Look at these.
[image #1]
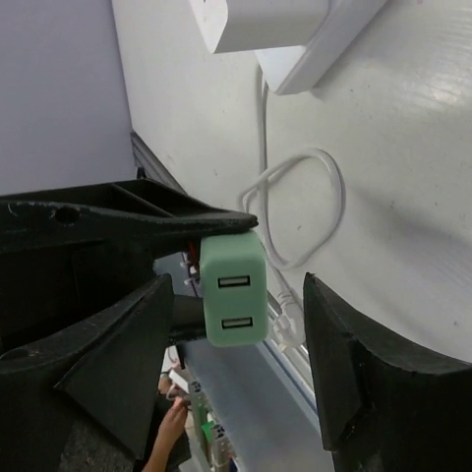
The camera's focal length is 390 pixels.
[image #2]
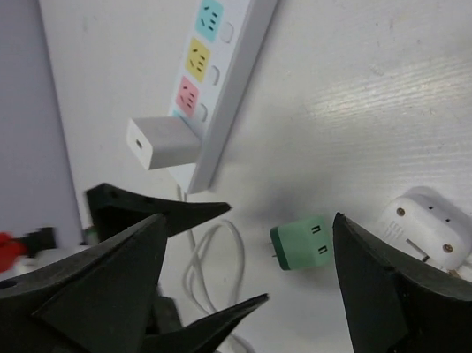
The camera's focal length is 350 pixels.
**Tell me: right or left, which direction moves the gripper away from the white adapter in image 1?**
left

